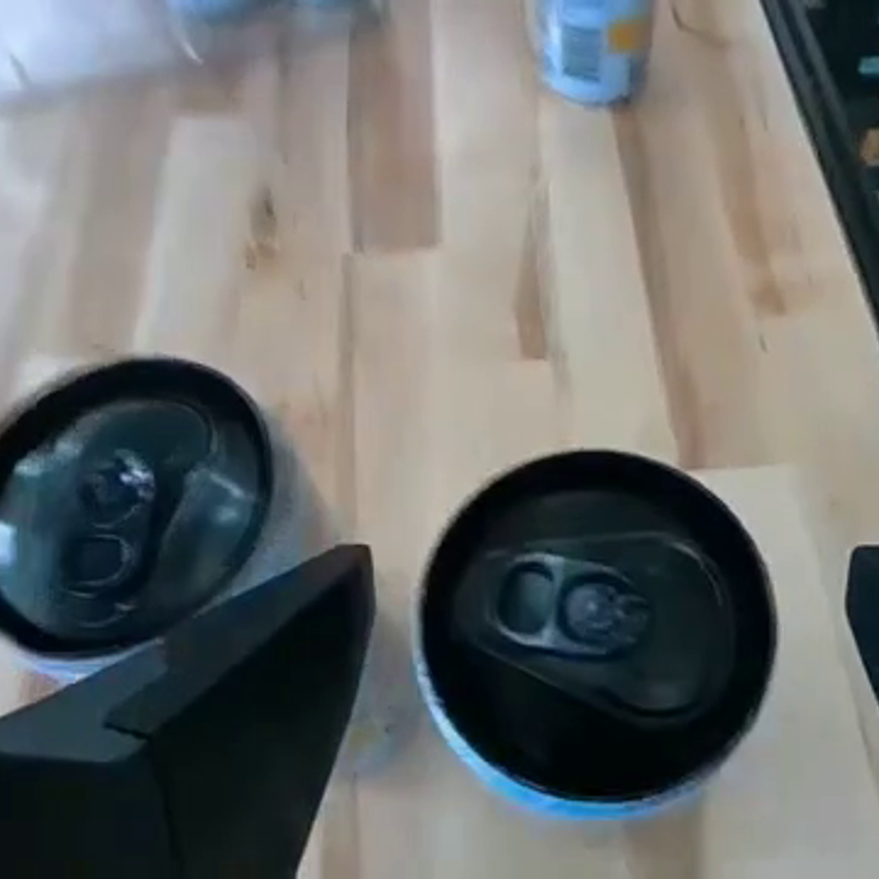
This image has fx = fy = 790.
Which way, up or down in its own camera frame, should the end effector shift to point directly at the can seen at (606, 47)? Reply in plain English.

Up, toward the can seen at (606, 47).

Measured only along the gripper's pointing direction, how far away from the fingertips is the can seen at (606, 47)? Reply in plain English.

The can seen at (606, 47) is 12.3in ahead.

